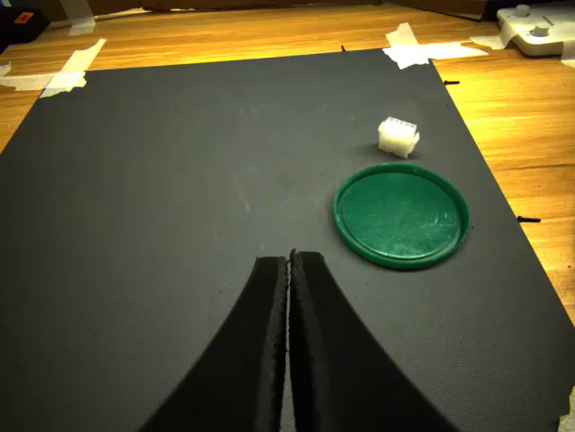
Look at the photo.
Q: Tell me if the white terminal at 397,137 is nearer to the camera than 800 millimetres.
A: Yes
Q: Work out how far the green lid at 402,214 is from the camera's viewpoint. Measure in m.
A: 0.334
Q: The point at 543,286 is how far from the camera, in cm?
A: 29.3
